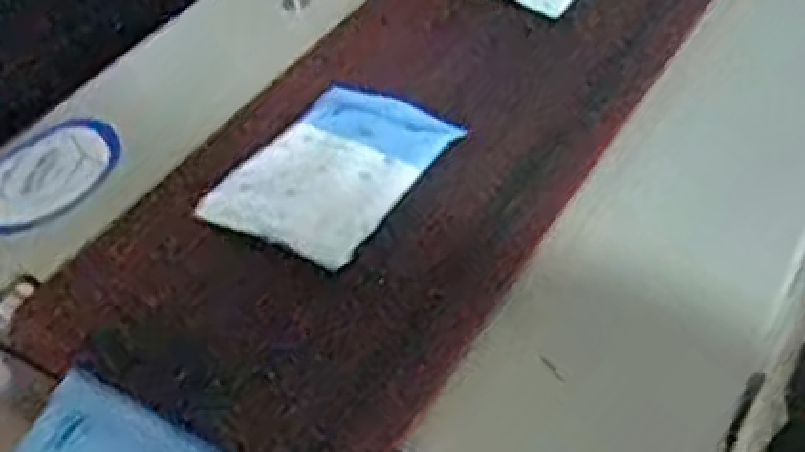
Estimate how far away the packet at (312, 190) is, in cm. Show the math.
Edge pixels: (193, 213), (464, 132)
Physical size: about 15.0 cm
Size in the image = sqrt((464 - 193)^2 + (213 - 132)^2) = 283 px
Focal length: about 1170 px
Distance = focal length * physical size / size in the image = 1170 * 15.0 / 283 = 62.0 cm
